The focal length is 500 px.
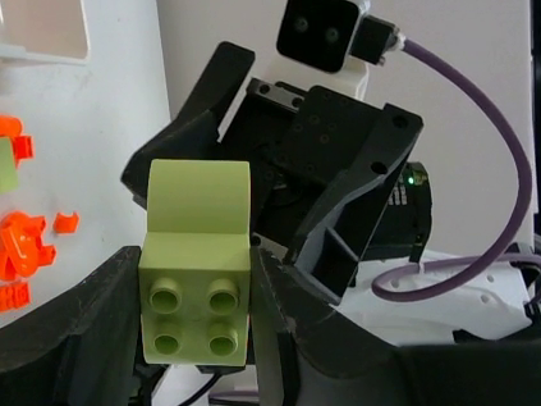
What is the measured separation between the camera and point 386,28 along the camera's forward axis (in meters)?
0.274

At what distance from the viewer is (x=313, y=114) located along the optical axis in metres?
0.268

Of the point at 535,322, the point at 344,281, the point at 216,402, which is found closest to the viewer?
the point at 344,281

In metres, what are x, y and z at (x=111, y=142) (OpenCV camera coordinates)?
(-0.171, -0.065, 0.525)

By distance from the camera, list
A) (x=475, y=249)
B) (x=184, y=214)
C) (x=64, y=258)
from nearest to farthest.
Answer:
(x=184, y=214) → (x=64, y=258) → (x=475, y=249)

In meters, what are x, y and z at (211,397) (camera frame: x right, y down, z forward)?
(-0.103, 0.339, 0.866)

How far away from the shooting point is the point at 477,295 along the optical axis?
0.431 metres

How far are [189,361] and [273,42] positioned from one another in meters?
0.695

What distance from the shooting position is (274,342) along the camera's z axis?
0.091 metres

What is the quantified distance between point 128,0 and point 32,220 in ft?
1.249

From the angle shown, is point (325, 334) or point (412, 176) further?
point (412, 176)

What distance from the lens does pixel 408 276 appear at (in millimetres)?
410

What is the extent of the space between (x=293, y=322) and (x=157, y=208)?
0.260ft

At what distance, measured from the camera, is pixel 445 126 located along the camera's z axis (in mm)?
785

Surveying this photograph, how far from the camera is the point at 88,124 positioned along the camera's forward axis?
1.549 ft

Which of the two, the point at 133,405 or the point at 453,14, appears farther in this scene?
the point at 453,14

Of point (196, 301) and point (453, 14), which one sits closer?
point (196, 301)

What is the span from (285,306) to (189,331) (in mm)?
63

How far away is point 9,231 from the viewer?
0.318 m

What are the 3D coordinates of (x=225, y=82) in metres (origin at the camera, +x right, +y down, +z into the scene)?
(-0.023, -0.061, 0.254)

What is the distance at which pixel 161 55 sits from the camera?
751 mm

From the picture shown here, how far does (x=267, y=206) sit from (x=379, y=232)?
9.6cm

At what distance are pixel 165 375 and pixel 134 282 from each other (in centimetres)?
55.6
